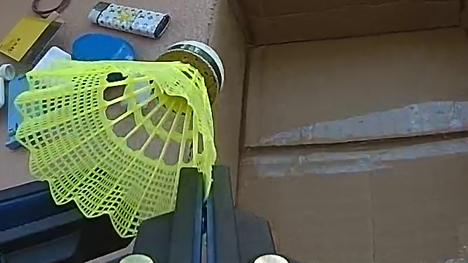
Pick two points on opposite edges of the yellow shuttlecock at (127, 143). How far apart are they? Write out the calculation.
True span ≈ 5.6 cm
Edge pixels: (29, 160), (214, 130)
Apparent span = sqrt((214 - 29)^2 + (160 - 130)^2) = 187 px
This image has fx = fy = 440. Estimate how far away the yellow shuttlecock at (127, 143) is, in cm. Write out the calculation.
Depth = focal length * true span / apparent span = 440 * 5.6 / 187 = 13.2 cm
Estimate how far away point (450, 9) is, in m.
0.248
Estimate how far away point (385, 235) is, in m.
0.201
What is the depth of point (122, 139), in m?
0.124
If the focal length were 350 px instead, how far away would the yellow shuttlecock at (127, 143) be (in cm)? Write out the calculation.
Depth = focal length * true span / apparent span = 350 * 5.6 / 187 = 10.5 cm
